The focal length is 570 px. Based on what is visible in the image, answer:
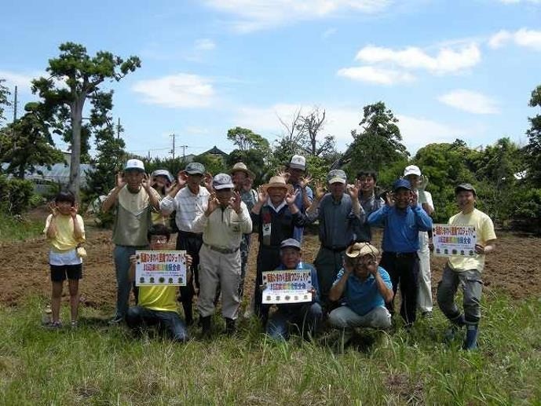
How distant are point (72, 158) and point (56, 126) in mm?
1661

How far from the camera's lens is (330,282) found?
5.91 m

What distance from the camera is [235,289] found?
18.9 ft

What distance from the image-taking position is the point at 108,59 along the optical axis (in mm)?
26401

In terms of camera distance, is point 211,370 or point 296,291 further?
point 296,291

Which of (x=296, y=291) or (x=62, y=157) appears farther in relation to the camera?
(x=62, y=157)

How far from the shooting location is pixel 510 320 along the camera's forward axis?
5982mm

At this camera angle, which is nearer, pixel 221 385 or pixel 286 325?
pixel 221 385

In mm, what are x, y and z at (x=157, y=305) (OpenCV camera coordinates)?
(-1115, 1007, 5613)

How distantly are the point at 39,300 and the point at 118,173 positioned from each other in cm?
242

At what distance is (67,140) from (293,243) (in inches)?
939

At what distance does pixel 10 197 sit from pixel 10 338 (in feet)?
43.8

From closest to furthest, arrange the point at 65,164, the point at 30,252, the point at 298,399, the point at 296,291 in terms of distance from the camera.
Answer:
the point at 298,399 < the point at 296,291 < the point at 30,252 < the point at 65,164

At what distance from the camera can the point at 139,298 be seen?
5.69 metres

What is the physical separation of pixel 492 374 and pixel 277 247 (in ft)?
7.77

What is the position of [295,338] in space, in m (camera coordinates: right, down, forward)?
(0.24, 1.28, 5.35)

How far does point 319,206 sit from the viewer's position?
5.89 metres

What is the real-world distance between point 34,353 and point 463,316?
4057mm

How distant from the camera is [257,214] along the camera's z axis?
232 inches

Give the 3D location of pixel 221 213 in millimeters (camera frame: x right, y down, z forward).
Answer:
(-491, 101, 5648)

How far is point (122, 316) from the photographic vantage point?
612cm

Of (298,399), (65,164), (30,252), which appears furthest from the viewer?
(65,164)

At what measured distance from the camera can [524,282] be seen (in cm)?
859
